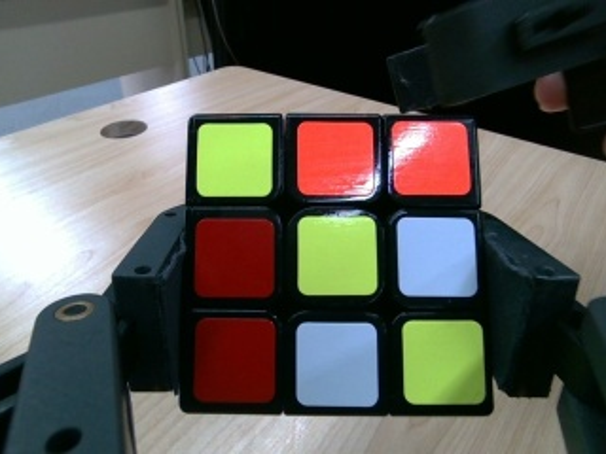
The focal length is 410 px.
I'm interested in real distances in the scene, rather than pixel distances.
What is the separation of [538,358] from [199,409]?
0.064 metres

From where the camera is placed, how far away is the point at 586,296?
0.841ft

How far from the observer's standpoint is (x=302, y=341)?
81 millimetres

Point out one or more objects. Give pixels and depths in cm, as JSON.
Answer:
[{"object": "puzzle cube", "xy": [336, 263], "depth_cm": 8.3}]

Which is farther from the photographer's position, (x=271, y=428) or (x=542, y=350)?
(x=271, y=428)

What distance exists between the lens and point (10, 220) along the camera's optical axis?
0.297 metres

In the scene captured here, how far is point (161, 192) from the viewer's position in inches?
13.19

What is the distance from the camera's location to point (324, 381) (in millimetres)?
81

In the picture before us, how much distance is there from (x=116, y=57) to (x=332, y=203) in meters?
1.797

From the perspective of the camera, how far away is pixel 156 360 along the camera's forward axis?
0.073 metres

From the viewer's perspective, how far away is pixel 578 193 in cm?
35.3

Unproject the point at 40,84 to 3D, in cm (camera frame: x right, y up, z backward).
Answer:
(-92.4, 50.4, -138.9)

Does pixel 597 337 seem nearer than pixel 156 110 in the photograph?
Yes

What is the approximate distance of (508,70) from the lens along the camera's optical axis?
0.106 metres

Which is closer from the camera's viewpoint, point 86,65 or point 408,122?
point 408,122

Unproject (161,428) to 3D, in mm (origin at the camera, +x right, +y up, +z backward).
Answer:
(-63, -90, -179)

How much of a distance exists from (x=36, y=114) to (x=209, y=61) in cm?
78.6

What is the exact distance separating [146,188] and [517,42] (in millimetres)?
300
